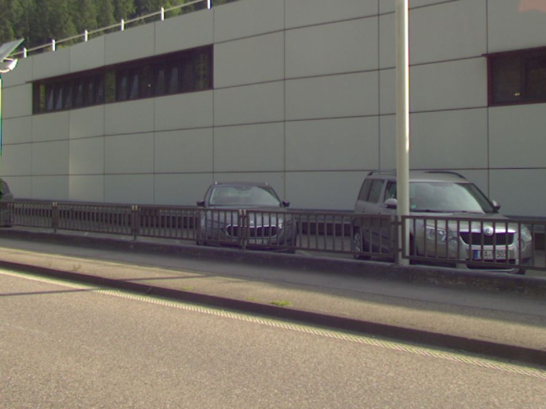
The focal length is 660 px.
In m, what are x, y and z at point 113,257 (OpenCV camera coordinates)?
(-2.64, 0.84, 10.90)

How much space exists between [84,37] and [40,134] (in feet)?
15.4

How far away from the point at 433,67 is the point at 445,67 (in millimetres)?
321

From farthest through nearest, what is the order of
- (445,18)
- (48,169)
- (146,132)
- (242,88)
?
(48,169)
(146,132)
(242,88)
(445,18)

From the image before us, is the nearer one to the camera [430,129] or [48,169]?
[430,129]

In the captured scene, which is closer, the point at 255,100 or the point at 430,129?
the point at 430,129

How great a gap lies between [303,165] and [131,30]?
926 cm

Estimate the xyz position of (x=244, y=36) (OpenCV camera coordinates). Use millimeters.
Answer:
(-892, -5104, 20103)

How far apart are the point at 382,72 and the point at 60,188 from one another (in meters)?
15.9

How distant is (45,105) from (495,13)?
2033 cm

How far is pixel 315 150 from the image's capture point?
18649mm

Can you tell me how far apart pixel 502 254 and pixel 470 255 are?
1660mm

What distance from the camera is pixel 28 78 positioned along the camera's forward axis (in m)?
29.2

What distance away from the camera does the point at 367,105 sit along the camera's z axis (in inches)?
697

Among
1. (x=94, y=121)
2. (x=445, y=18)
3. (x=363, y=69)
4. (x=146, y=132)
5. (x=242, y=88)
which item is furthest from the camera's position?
(x=94, y=121)

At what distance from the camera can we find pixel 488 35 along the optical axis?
1553 cm

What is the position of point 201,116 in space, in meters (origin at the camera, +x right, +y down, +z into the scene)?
(-2.35, -2.83, 21.46)

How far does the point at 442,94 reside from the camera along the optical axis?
16.3 meters

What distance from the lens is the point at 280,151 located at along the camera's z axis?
63.2ft

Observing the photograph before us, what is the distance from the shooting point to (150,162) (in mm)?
23192

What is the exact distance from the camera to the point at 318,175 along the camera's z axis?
61.1ft

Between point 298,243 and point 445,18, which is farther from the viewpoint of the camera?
point 445,18

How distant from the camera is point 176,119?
22267 mm
